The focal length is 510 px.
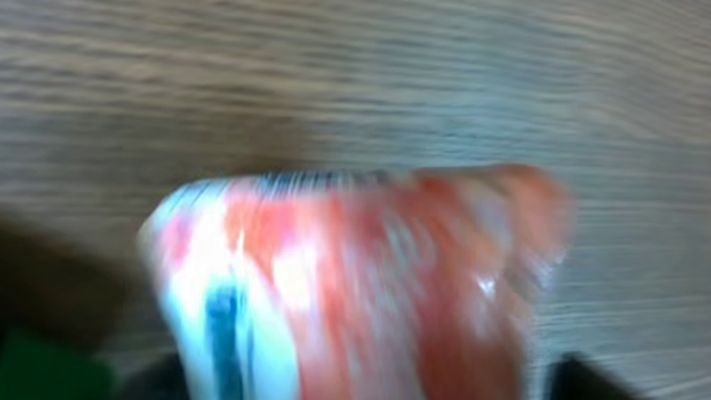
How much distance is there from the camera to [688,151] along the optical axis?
201 mm

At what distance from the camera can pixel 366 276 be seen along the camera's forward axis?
0.307 feet

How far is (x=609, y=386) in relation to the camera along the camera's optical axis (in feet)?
0.250

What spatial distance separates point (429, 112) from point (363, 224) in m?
0.065

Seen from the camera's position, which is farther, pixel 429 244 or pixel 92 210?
pixel 92 210

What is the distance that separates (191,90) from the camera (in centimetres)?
12.4

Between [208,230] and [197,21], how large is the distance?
52 mm

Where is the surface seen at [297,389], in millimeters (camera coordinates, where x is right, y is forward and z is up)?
(-10, 93, -34)

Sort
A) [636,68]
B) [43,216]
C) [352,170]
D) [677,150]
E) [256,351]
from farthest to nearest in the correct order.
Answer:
1. [677,150]
2. [636,68]
3. [352,170]
4. [43,216]
5. [256,351]

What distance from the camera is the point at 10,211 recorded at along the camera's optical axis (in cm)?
11.6

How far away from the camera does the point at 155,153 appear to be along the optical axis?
124mm

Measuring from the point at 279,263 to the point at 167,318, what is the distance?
5.8cm

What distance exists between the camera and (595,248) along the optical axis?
7.66 inches

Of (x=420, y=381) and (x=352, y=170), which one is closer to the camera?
(x=420, y=381)

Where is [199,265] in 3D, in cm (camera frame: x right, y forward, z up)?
(-2.9, 9.8, -1.2)

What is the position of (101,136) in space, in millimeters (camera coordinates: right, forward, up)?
(-58, 119, 15)

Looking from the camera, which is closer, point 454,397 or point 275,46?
point 454,397

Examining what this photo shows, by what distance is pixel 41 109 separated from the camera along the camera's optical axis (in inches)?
4.45

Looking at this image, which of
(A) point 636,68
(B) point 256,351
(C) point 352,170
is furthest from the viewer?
(A) point 636,68

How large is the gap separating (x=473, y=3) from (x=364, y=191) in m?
0.077

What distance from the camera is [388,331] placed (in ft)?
0.305

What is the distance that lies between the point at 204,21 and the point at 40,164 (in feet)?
0.160
